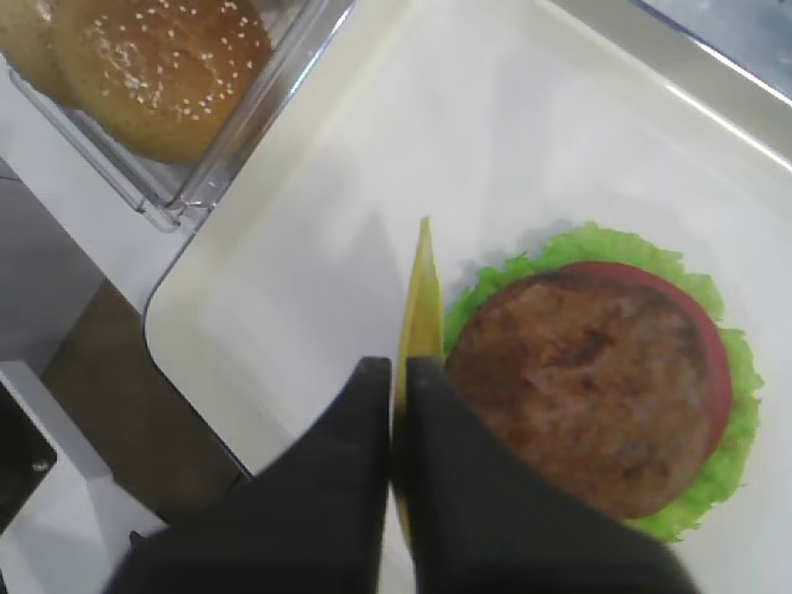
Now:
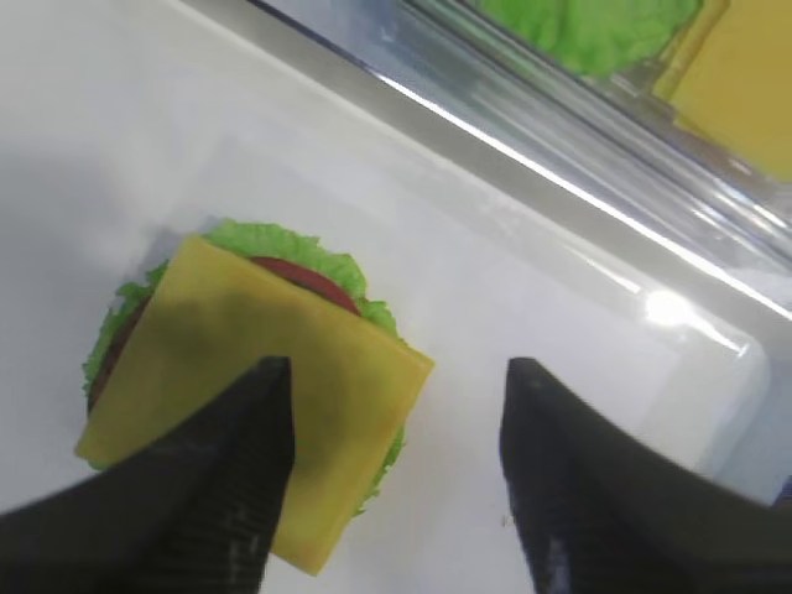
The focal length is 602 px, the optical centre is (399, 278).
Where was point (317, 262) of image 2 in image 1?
[674, 278]
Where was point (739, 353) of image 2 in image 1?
out of view
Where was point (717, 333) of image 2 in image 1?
out of view
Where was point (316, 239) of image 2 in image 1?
[678, 255]
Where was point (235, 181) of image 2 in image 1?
[591, 187]
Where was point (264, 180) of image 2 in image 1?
[620, 189]
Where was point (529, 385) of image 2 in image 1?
on the gripper
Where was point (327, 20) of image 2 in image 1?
[719, 37]
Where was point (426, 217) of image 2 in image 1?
out of view
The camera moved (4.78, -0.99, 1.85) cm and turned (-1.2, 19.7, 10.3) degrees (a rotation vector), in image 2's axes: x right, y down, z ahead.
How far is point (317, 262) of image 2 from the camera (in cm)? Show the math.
Match in image 1: (674, 278)
Lens distortion: small
Corrected for the turn = (674, 278) rotated by (1.2, -19.7, -10.3) degrees = (446, 239)
Disparity in x = 446 − 317 = 129 px
Pixels from centre = 446 − 399 = 47 px
Depth = (focal length × move right − pixels from centre × move ahead) ÷ disparity = (602 × 4.78 − 47 × 1.85) ÷ 129 = (2877.56 − 86.95) ÷ 129 = 2790.61 ÷ 129 = 21.6 cm
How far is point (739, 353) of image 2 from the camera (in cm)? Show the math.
Match in image 1: out of view, so can't triangulate
Depth by eye ≈ 24.3 cm
